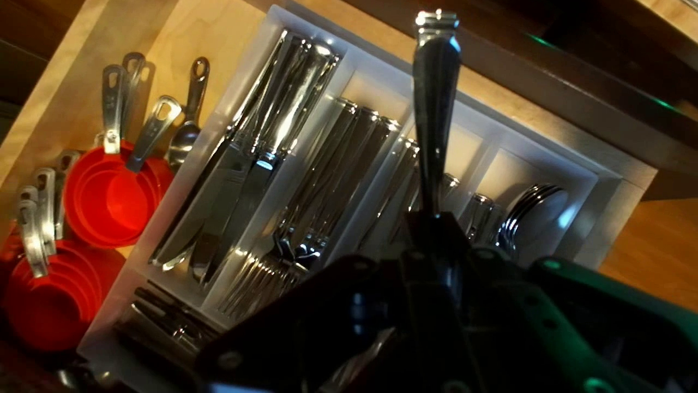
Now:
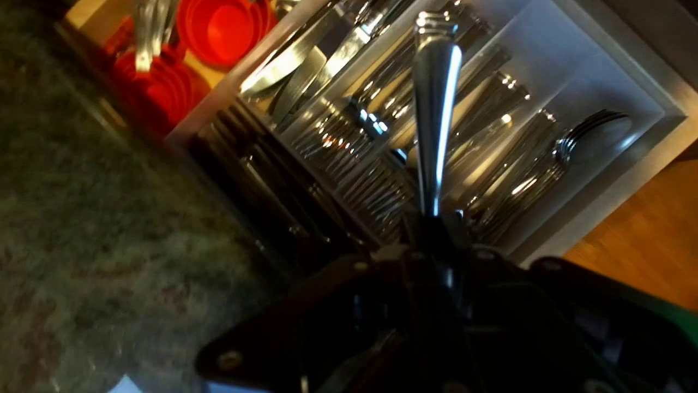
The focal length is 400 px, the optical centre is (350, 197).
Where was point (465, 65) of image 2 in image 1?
[380, 168]
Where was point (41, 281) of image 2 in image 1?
out of view
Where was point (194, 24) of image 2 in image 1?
[84, 210]
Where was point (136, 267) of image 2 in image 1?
out of view
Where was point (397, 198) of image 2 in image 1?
hidden
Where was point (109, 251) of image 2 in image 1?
out of view
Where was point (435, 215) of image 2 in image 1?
on the gripper
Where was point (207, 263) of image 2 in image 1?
out of view
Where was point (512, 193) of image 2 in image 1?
hidden
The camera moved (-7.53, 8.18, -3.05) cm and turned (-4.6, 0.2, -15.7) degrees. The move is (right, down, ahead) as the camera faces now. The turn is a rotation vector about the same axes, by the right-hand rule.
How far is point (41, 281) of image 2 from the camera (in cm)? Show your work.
Match in image 1: out of view, so can't triangulate
Depth ≈ 26.3 cm
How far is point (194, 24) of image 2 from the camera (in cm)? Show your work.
Match in image 1: (84, 210)
Lens distortion: small
Without the rotation = (84, 210) rotated by (4.6, -0.2, 15.7) degrees = (91, 105)
Parallax in x = 91 - 194 = -103 px
Pixels from centre = 91 - 350 = -259 px
Depth = (focal length · move right - pixels from centre · move ahead) / parallax = (400 · (-7.53) - (-259) · (-3.05)) / (-103) = (-3012 - 789.95) / (-103) = -3801.95 / (-103) = 36.9 cm
